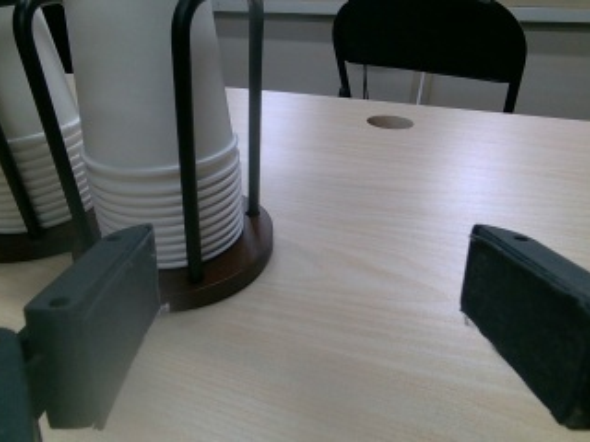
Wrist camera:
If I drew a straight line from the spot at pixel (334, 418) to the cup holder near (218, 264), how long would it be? ~0.09 m
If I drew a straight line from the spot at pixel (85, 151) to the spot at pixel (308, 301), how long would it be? ~0.13 m
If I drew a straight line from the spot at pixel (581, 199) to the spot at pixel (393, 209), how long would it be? ~0.14 m
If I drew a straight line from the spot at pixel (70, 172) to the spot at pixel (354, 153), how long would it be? ~0.24 m
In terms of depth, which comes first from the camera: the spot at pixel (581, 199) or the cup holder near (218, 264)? the cup holder near (218, 264)
